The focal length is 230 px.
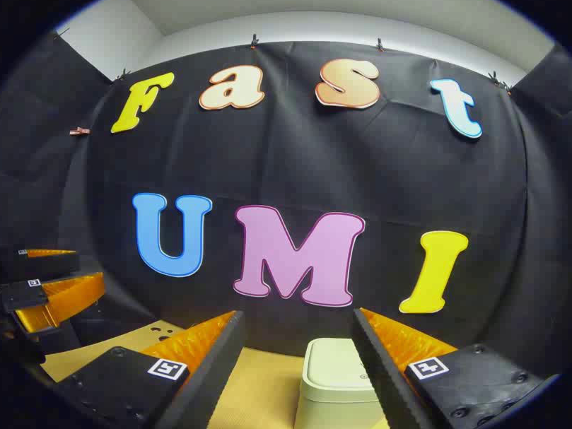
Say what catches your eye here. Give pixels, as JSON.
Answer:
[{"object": "bin", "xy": [337, 397]}]

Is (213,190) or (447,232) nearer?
(447,232)

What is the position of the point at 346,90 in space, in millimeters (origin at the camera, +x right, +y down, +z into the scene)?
(174, -419, 574)

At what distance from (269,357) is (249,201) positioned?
2.054ft

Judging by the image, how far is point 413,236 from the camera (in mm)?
540

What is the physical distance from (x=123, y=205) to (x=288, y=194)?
627mm

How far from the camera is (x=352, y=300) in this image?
58.6 centimetres

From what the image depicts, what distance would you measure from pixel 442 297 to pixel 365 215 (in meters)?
0.380

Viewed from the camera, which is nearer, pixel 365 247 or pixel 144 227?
pixel 365 247

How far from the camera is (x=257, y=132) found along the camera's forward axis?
0.622 m

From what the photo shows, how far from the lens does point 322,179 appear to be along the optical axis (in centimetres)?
59.0

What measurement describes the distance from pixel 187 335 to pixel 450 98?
88.7 centimetres

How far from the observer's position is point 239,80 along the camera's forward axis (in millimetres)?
639

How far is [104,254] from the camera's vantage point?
759 millimetres

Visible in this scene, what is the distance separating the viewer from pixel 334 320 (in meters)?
0.609

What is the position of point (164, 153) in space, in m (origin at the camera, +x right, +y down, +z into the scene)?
(-0.404, -0.228, 0.665)

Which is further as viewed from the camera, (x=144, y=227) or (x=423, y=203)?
(x=144, y=227)

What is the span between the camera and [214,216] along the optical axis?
652 mm
